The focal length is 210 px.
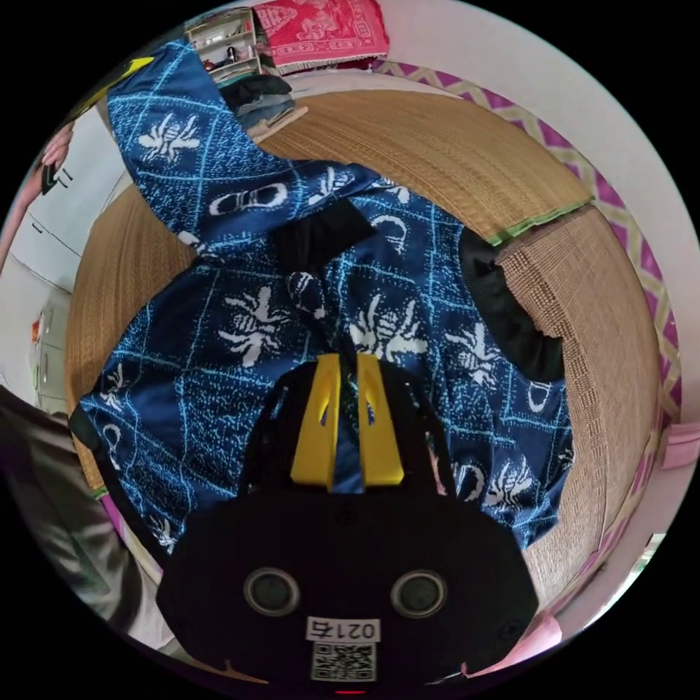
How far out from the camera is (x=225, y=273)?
0.208 meters

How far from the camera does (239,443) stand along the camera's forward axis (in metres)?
0.174

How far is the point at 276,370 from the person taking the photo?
18.6 cm

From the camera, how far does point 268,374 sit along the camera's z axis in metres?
0.185
